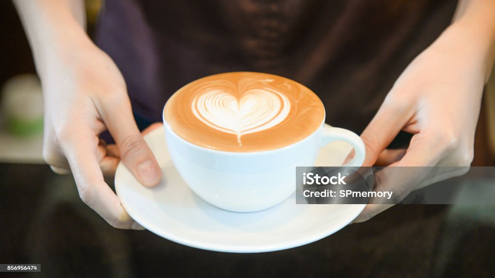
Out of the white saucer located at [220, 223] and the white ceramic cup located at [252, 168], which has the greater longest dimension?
The white saucer.
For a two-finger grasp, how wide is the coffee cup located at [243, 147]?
Approximately 8.4 cm.
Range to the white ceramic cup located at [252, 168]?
Approximately 33.3 cm.
